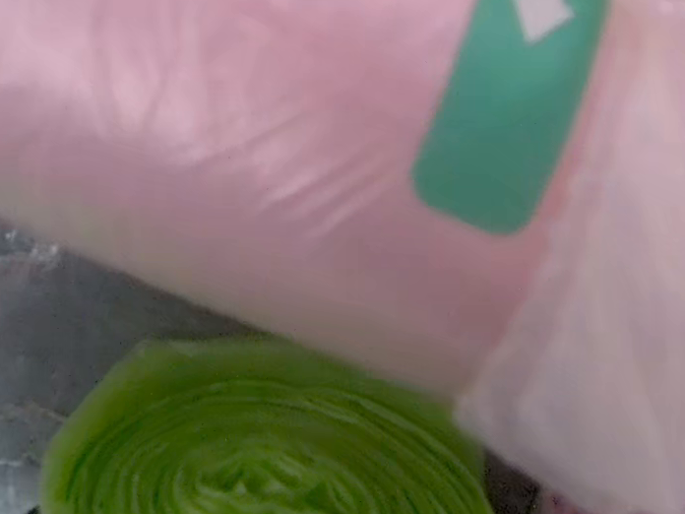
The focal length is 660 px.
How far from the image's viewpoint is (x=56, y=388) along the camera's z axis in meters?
0.105

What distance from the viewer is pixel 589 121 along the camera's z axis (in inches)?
2.09

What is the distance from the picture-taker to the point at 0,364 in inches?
4.05

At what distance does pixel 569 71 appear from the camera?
0.052m

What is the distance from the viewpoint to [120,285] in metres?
0.100

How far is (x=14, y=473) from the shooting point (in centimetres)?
11.0

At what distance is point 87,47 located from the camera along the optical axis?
1.90 inches
